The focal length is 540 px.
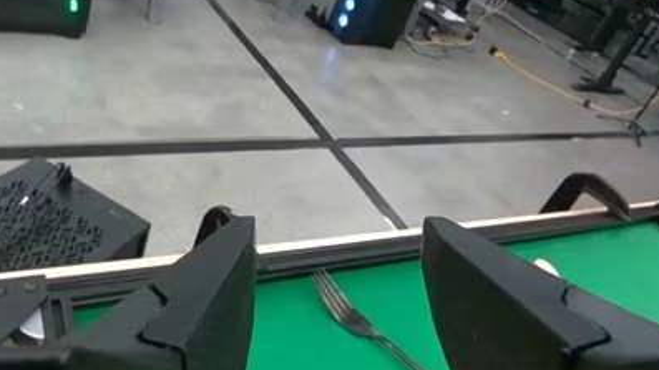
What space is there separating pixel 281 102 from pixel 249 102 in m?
0.161

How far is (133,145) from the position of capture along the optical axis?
183.5 centimetres

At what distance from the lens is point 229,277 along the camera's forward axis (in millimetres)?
80

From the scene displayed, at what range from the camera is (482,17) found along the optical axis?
4.672 metres

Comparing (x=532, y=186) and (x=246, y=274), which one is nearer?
(x=246, y=274)

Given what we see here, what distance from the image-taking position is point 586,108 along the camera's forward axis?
3.789m

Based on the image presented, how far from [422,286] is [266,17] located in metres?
2.934

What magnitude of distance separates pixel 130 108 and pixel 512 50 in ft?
10.880

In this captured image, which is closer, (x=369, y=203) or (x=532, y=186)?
(x=369, y=203)

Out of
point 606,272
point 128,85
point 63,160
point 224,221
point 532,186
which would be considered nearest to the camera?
point 224,221

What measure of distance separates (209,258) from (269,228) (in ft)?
5.474

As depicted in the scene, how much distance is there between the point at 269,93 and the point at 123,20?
2.812ft

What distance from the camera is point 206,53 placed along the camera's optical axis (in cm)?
256.9

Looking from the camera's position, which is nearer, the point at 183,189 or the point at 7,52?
the point at 183,189

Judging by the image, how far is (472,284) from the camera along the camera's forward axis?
3.39 inches

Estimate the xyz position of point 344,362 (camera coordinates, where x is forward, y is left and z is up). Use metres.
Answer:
(0.437, -0.010, -0.140)

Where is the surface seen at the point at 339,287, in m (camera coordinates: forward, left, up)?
(0.500, -0.008, -0.093)

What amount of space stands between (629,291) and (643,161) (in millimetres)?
3030

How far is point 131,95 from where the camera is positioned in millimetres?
2076

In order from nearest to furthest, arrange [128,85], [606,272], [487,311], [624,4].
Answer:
[487,311] < [606,272] < [128,85] < [624,4]

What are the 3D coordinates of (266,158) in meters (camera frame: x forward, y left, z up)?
(2.043, 0.245, 0.103)

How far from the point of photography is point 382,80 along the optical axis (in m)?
3.030

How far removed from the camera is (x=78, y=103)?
1916 mm
